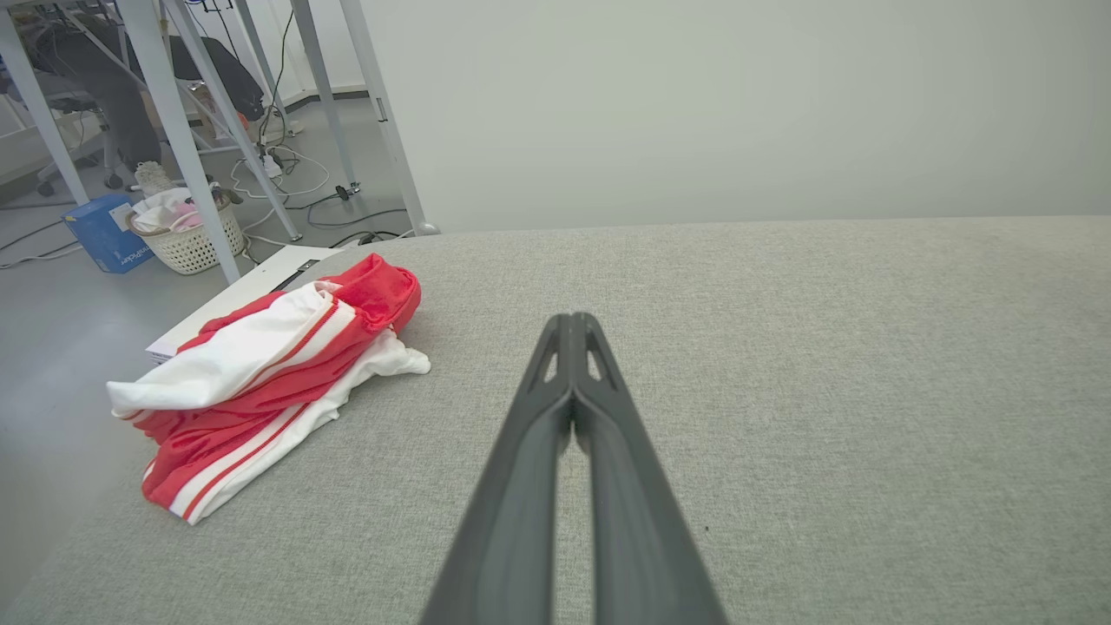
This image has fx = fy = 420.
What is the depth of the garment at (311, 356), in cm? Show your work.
Actual span ≈ 17.7 cm
Opposite edges: (159, 448), (419, 292)
Span in pixels = √((419 − 159)² + (448 − 292)²) = 303 px
Distance from the camera = focal length × actual span ÷ span in pixels = 420 × 17.7 ÷ 303 = 24.5 cm
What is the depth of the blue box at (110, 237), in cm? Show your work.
Actual span ≈ 21.4 cm
Opposite edges: (92, 201), (127, 271)
Span in pixels = √((127 − 92)² + (271 − 201)²) = 78 px
Distance from the camera = focal length × actual span ÷ span in pixels = 420 × 21.4 ÷ 78 = 115.2 cm
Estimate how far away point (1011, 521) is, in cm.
18.9
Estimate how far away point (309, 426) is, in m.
0.263
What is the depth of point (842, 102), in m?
0.541
